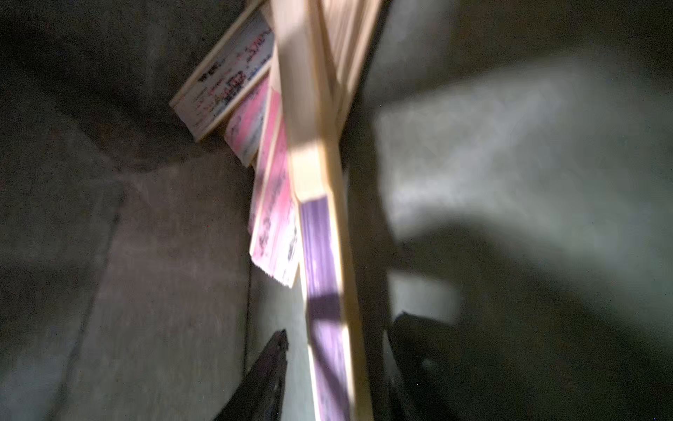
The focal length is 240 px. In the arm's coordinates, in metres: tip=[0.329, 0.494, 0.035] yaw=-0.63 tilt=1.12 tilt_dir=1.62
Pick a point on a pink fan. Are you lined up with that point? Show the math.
Pink fan: at (273, 219)
Where the gripper would land, going straight down: (335, 343)
Offset right in the image: about -0.054 m
Offset up in the image: about 0.059 m
Image right, in the arm's axes = (cos(yaw), sin(yaw)) = (cos(-0.63), sin(-0.63)) = (0.808, -0.589)
Image up, in the arm's axes = (-sin(yaw), cos(yaw)) = (0.589, 0.808)
Move = offset right * image right + offset up * image up = -0.054 * (0.808, -0.589) + 0.059 * (0.589, 0.808) = (-0.009, 0.079) m
Goal = tip + move = (0.329, 0.494) + (-0.009, 0.079) = (0.320, 0.573) m
Distance to move = sqrt((-0.009)^2 + 0.079^2) = 0.080 m
Lined up (within 0.02 m)? 0.080 >= 0.02, so no
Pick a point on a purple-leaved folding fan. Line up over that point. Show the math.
Purple-leaved folding fan: at (320, 255)
Where the gripper would land, going straight down: (335, 343)
Offset right in the image: about 0.003 m
Offset up in the image: about 0.032 m
Image right, in the arm's axes = (cos(yaw), sin(yaw)) = (cos(-0.63), sin(-0.63)) = (0.808, -0.589)
Image up, in the arm's axes = (-sin(yaw), cos(yaw)) = (0.589, 0.808)
Move = offset right * image right + offset up * image up = 0.003 * (0.808, -0.589) + 0.032 * (0.589, 0.808) = (0.021, 0.024) m
Goal = tip + move = (0.329, 0.494) + (0.021, 0.024) = (0.350, 0.518) m
Distance to move = sqrt(0.021^2 + 0.024^2) = 0.032 m
Lined up before moving (within 0.02 m)? 0.032 >= 0.02, so no
